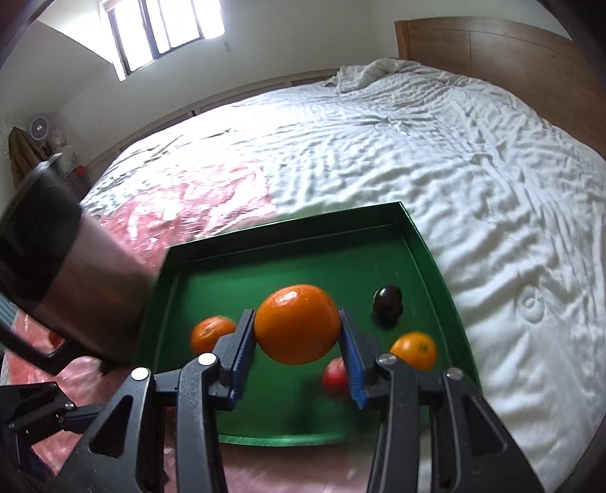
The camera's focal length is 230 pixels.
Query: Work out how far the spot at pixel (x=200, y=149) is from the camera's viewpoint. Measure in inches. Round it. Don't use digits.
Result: twenty-four inches
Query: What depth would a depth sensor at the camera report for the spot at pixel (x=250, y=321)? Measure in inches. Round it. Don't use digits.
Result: four inches
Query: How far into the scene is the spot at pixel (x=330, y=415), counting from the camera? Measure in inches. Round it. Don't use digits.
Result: six inches
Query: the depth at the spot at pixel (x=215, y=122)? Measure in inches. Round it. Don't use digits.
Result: thirty-four inches
